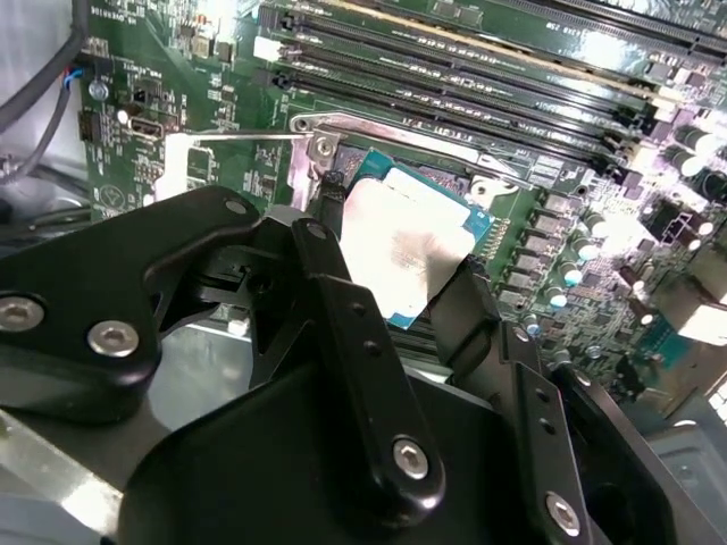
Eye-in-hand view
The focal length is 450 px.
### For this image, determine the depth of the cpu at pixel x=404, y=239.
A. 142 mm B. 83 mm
A

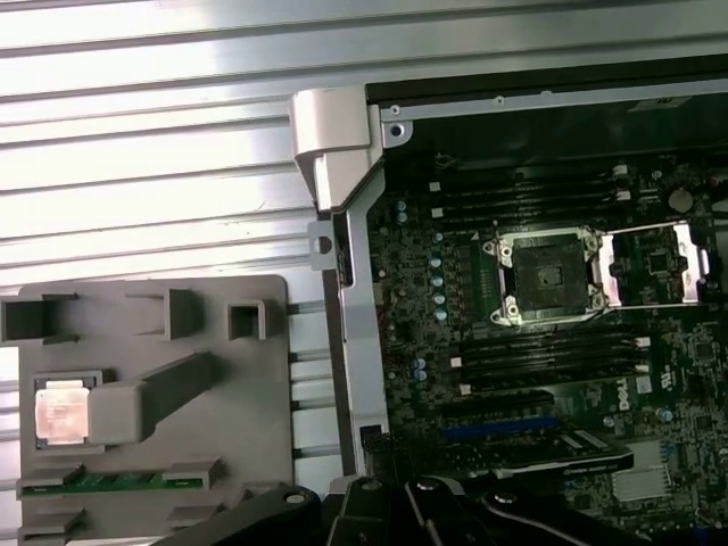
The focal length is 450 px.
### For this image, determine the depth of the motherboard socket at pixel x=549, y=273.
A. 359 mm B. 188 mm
A

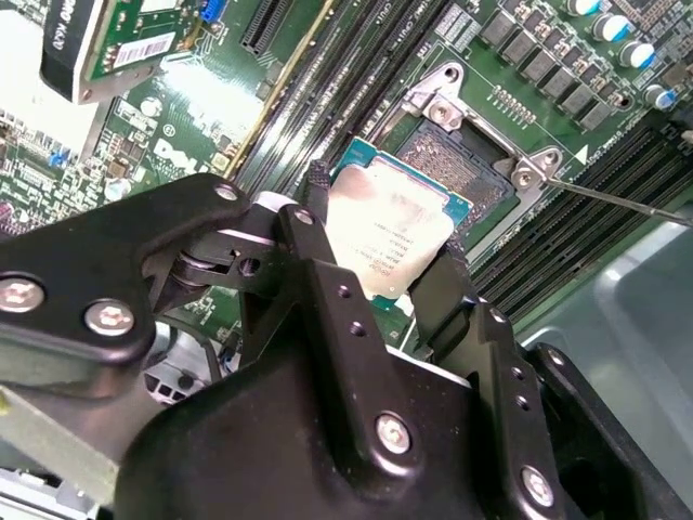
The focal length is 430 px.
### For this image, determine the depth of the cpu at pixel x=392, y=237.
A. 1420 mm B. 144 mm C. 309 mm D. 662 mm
B

